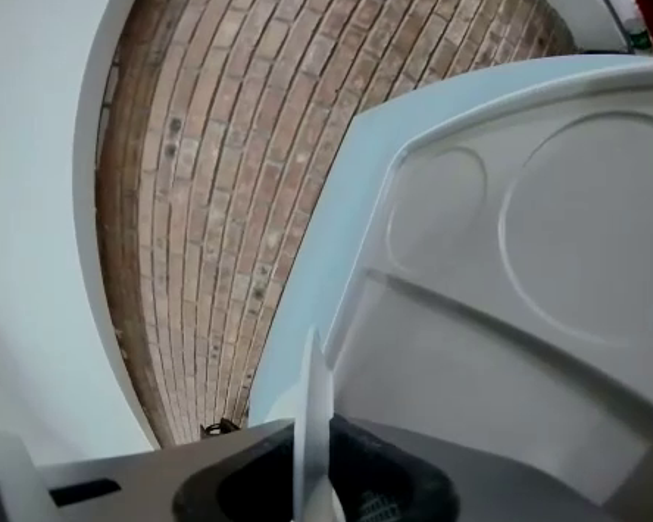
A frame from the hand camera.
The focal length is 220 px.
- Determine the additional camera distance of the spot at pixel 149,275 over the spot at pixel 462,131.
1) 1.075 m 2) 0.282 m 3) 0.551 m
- 3) 0.551 m
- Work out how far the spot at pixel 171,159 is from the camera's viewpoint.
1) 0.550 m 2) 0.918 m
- 1) 0.550 m
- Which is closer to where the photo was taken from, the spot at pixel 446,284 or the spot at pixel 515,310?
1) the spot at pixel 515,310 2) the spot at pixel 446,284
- 1) the spot at pixel 515,310
